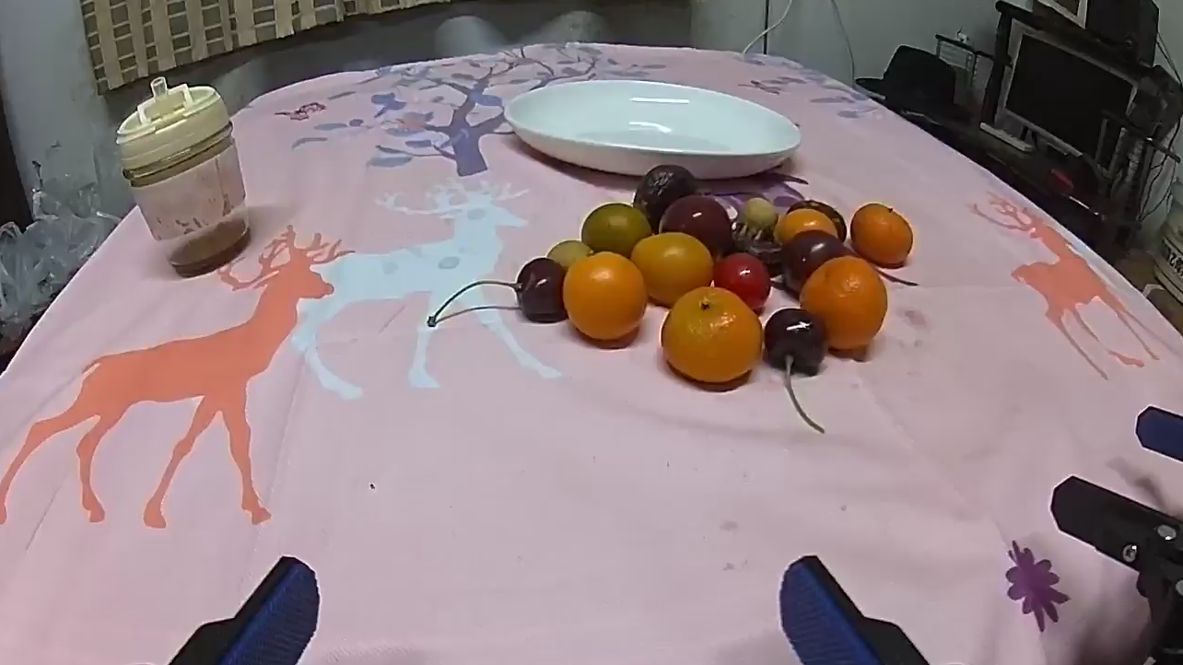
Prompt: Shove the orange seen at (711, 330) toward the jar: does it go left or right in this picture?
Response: left

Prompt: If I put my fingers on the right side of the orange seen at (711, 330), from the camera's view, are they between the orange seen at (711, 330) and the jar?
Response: no

